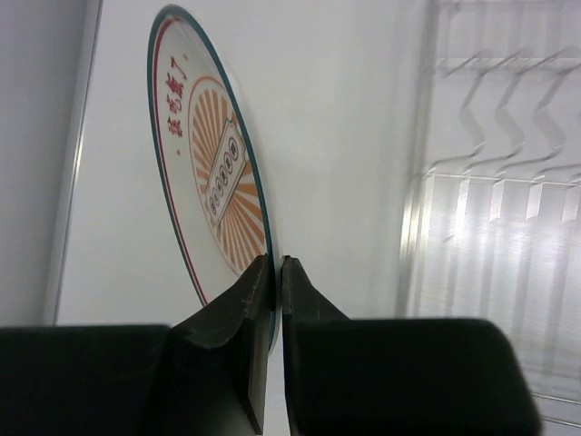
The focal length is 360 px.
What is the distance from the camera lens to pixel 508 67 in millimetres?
337

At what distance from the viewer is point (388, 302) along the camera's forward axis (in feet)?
1.219

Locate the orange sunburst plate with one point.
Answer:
(213,182)

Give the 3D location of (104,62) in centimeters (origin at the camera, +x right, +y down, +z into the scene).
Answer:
(-24.1, -19.9, 44.9)

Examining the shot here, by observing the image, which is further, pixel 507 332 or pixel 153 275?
pixel 153 275

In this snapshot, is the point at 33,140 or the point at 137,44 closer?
the point at 137,44

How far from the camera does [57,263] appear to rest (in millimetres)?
486

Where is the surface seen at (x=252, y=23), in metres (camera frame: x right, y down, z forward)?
(-0.047, -0.221, 0.401)

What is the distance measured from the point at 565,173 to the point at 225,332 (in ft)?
1.240

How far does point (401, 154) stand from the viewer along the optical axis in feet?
1.198

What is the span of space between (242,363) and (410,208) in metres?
0.331

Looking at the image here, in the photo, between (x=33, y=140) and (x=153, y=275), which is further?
(x=33, y=140)

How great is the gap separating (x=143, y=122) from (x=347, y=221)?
277mm

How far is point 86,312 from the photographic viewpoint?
46.4 cm

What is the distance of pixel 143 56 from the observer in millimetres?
436

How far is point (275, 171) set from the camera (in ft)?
1.304

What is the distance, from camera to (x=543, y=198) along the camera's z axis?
335 millimetres

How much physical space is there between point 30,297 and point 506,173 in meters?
0.688
